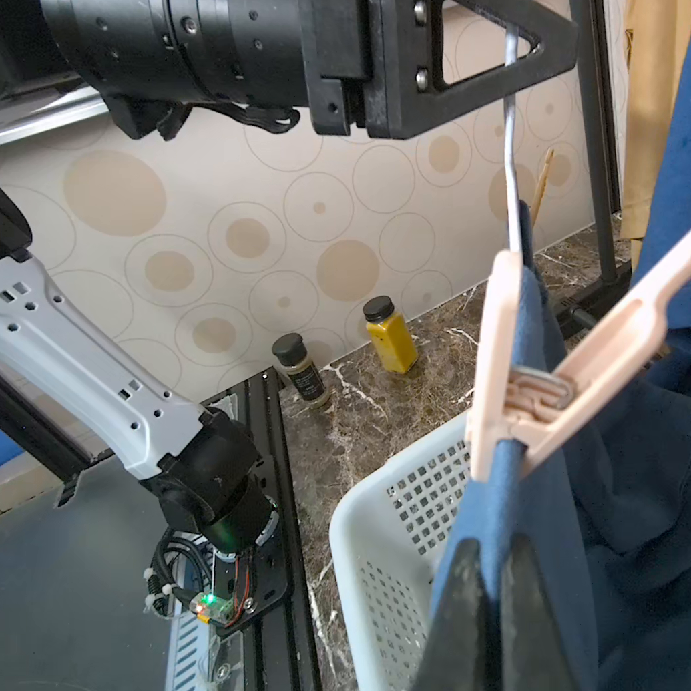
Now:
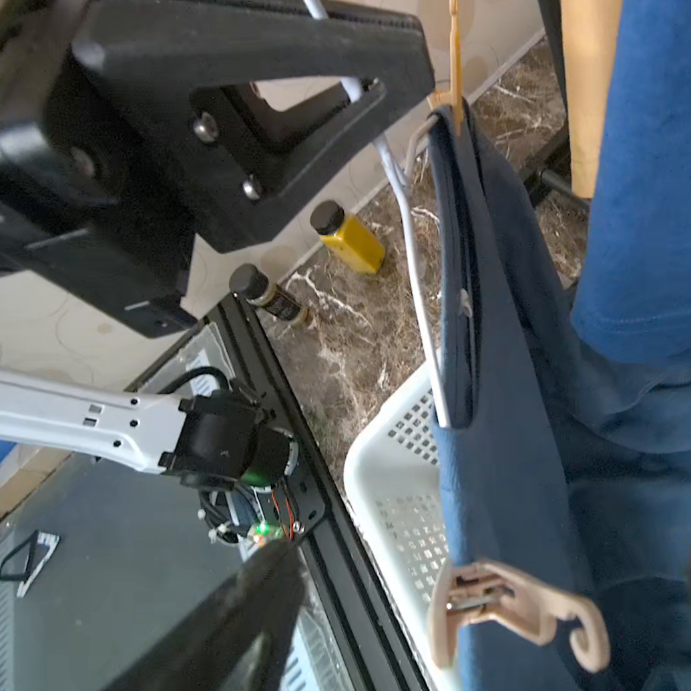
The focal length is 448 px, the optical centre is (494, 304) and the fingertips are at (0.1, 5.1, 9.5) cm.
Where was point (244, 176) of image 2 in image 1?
[424, 65]
